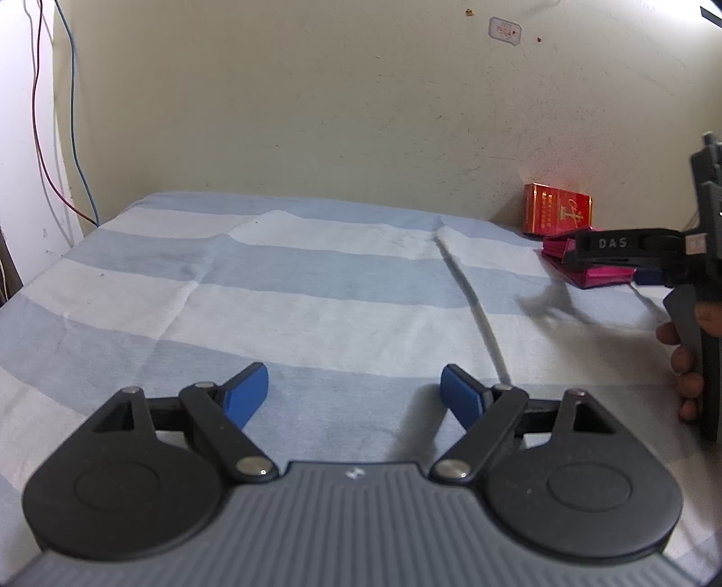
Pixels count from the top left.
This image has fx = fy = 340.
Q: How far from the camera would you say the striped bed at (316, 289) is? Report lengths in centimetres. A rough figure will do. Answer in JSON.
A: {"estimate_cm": 22}
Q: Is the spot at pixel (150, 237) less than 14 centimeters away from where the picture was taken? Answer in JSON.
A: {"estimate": false}
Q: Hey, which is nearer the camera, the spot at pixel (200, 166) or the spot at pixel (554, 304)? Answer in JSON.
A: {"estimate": "spot at pixel (554, 304)"}
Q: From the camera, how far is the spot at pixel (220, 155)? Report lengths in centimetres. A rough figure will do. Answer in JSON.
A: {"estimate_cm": 33}
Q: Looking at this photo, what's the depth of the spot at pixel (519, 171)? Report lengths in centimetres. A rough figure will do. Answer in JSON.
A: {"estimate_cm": 32}
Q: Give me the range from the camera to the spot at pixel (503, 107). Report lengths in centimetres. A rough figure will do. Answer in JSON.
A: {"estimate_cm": 28}
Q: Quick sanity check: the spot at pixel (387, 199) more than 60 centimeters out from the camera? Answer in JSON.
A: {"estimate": false}
